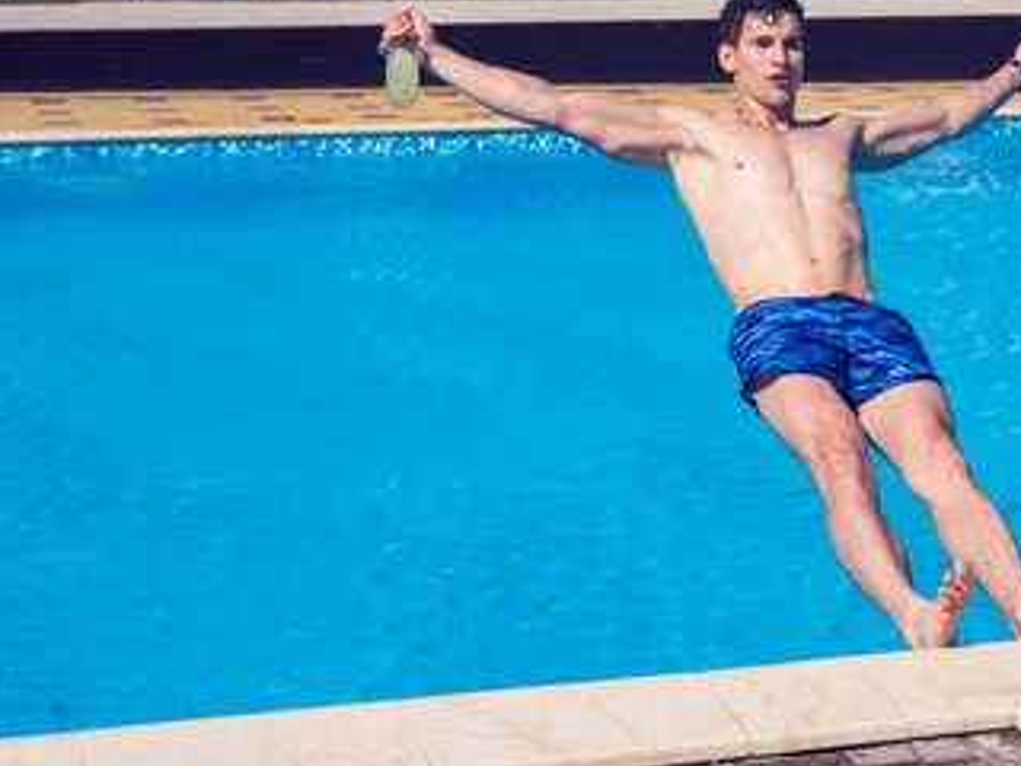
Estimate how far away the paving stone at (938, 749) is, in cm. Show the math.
Edges: (917, 752), (968, 750)
Real size ≈ 8.8 cm
Size in pixels = √((968 − 917)² + (752 − 750)²) = 51 px
Focal length ≈ 2660 px
Distance = focal length × real size / size in pixels = 2660 × 8.8 / 51 = 459.0 cm
